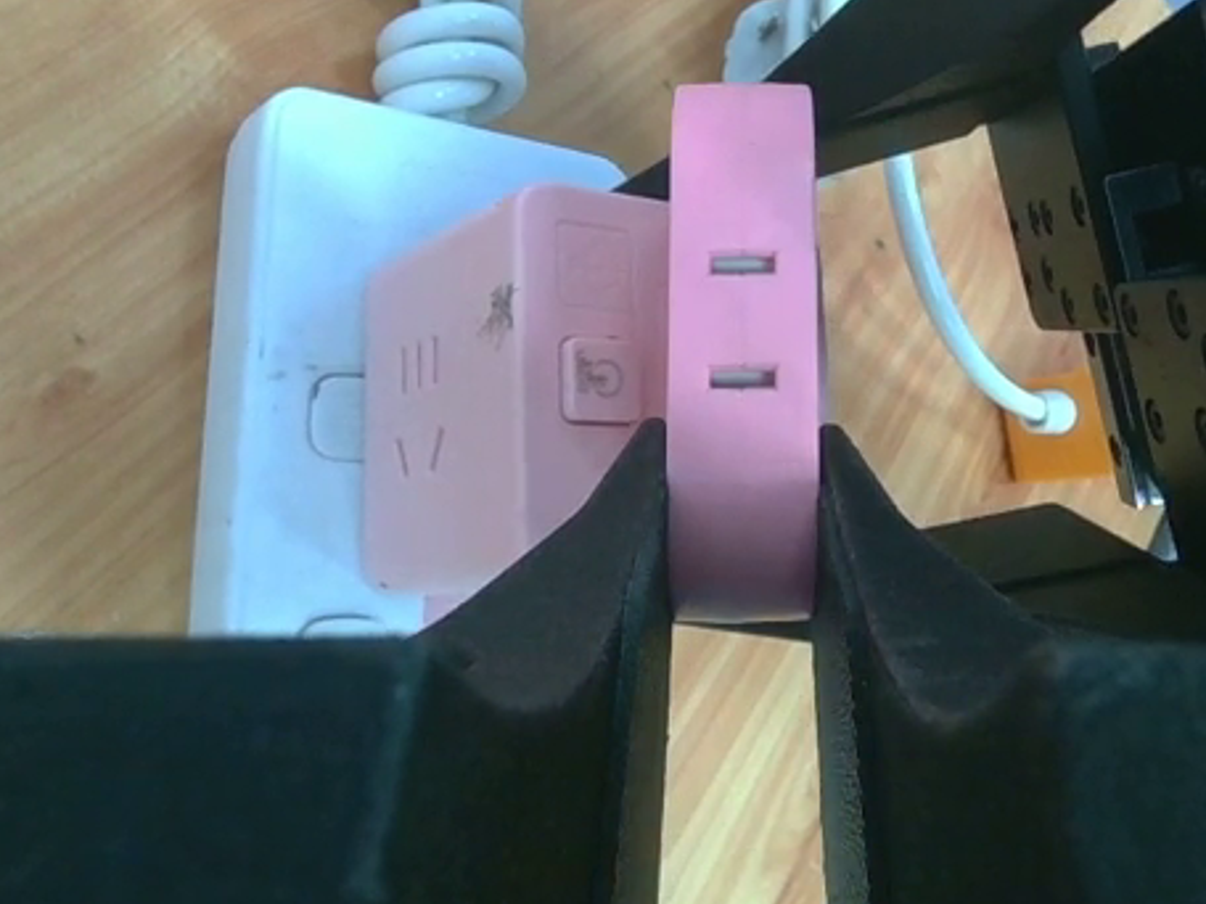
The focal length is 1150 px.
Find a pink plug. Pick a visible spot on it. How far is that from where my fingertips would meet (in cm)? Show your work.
Where the fingertips would meet: pixel (749, 447), depth ≈ 14.9 cm
Pink plug: pixel (747, 347), depth ≈ 12.2 cm
Ahead = object depth - fingertip depth = 12.2 - 14.9 = -2.7 cm
Right of the fingertips ≈ 0.0 cm
Down from the fingertips ≈ -1.4 cm
Straight-line distance = sqrt(ahead^2 + right^2 + down^2) = sqrt((-2.7)^2 + 0.0^2 + (-1.4)^2) = 3.0 cm
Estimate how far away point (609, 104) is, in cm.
28.8
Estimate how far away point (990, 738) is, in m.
0.042
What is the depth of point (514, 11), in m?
0.250
